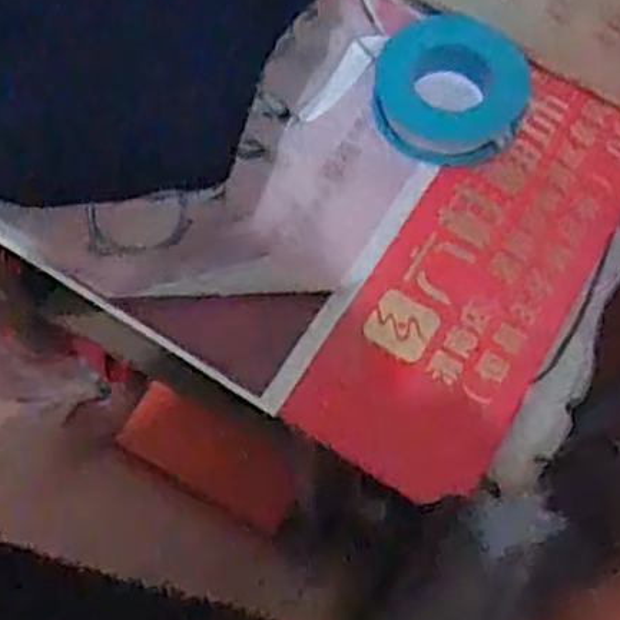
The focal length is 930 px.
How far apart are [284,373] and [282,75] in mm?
140

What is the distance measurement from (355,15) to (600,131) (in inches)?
4.81

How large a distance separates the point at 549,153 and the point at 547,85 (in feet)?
0.11

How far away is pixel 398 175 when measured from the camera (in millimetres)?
398

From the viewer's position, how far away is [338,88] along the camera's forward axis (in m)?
0.41

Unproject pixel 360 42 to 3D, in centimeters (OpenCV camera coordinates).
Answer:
(2.3, -12.0, 40.9)

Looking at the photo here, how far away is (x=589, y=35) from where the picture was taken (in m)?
0.39

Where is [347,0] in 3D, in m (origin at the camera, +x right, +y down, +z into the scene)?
(0.017, -0.145, 0.426)

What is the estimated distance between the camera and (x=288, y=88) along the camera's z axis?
15.94 inches

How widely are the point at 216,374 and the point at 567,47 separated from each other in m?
0.20

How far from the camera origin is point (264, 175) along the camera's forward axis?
0.40 metres

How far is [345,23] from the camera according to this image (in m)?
0.42

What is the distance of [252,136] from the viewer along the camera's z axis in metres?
0.40

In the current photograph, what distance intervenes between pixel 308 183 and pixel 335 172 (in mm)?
13

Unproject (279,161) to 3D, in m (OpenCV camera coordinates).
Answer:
(-0.013, -0.065, 0.398)

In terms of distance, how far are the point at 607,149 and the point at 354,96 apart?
11.4cm

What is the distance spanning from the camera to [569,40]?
0.39 m

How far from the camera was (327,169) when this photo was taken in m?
0.40
